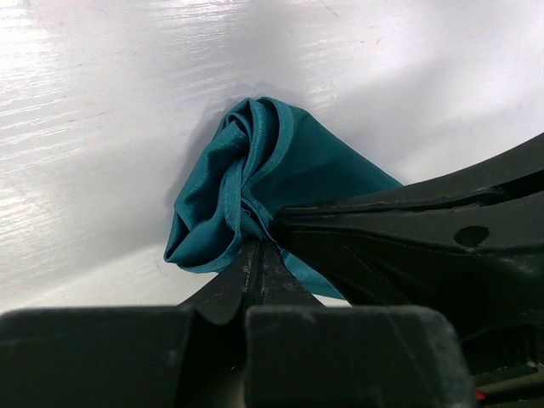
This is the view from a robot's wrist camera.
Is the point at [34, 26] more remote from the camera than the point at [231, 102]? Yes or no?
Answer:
no
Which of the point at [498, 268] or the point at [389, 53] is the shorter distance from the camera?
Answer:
the point at [498, 268]
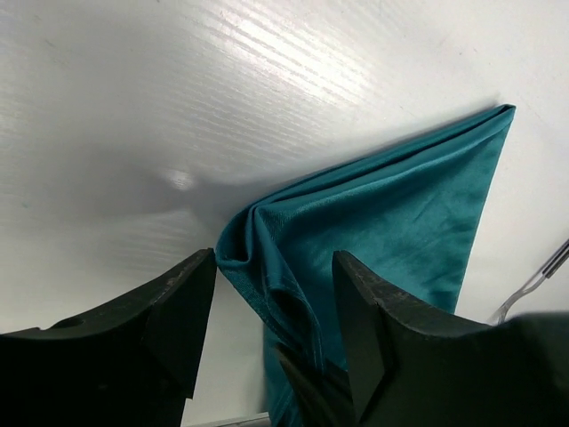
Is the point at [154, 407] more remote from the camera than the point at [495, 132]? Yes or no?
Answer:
no
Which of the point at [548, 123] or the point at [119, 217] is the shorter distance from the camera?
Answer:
the point at [119, 217]
